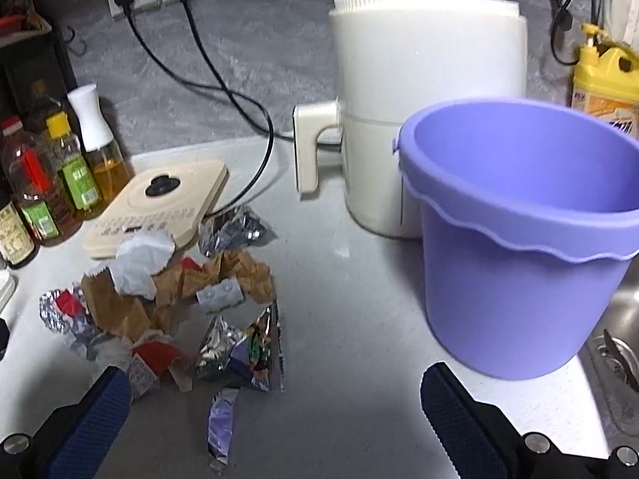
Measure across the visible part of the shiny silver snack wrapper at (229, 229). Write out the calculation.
True size ≈ 7.6 cm
Opposite edges: (198, 239), (261, 220)
Size in the image = sqrt((261 - 198)^2 + (239 - 220)^2) = 66 px
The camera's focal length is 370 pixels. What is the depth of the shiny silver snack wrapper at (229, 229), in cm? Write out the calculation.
Depth = focal length * true size / size in the image = 370 * 7.6 / 66 = 42.6 cm
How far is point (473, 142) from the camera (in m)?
0.270
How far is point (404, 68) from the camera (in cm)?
27.2
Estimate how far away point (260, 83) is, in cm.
51.5
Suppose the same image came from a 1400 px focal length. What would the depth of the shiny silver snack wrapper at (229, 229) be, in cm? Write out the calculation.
Depth = focal length * true size / size in the image = 1400 * 7.6 / 66 = 161.2 cm
